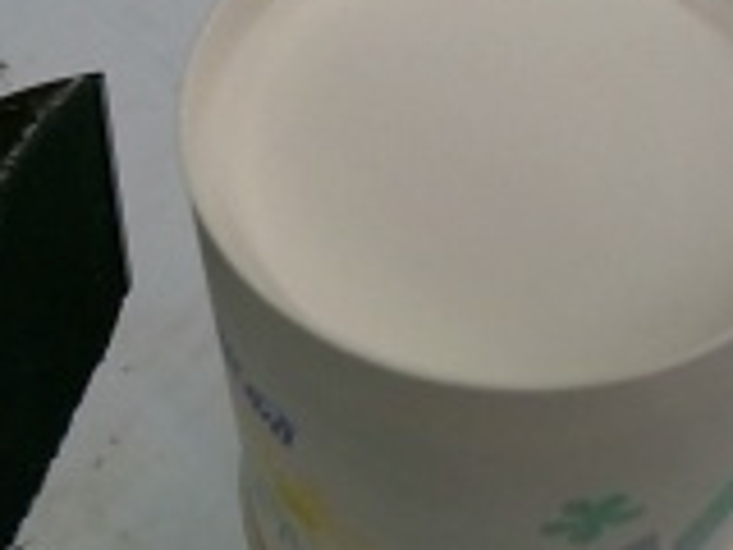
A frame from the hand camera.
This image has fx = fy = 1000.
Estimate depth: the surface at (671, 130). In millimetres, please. Roughly 89 millimeters
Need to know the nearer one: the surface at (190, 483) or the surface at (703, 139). The surface at (703, 139)
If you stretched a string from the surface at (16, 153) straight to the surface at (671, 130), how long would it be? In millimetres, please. Roughly 59 millimeters
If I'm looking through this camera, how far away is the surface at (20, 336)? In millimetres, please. Roughly 87 millimeters
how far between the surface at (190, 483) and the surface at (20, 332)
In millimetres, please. Roughly 177 millimeters
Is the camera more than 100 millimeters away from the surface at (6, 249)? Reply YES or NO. NO
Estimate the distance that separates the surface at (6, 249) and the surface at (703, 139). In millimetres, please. Roughly 62 millimeters
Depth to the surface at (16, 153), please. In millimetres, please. Roughly 88 millimeters
